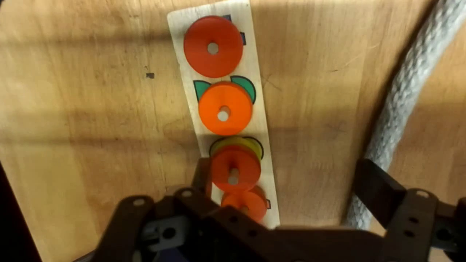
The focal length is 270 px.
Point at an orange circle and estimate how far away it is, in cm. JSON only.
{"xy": [211, 116], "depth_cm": 17.8}
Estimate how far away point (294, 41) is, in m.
0.179
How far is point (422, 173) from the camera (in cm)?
20.6
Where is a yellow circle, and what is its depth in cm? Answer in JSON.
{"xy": [256, 146], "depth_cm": 19.4}
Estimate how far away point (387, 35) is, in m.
0.172
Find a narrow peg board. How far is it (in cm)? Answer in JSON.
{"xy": [261, 122], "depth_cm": 19.7}
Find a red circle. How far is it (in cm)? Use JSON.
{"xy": [201, 55], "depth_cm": 16.3}
